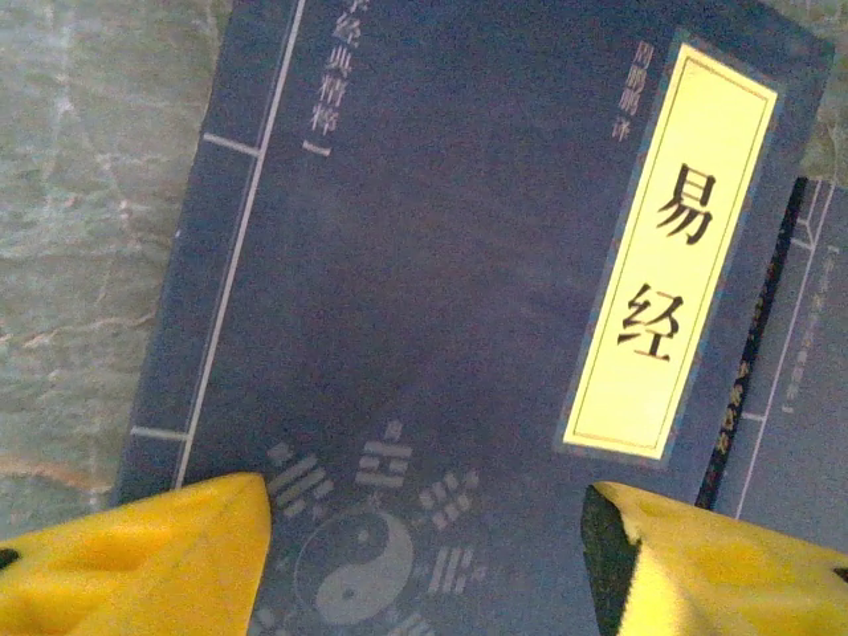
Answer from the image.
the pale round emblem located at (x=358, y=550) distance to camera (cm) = 10.2
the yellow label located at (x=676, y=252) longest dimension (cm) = 9.1
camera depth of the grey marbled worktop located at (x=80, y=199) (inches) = 3.3
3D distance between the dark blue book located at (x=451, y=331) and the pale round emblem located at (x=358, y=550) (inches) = 1.8
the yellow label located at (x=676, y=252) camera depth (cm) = 12.0
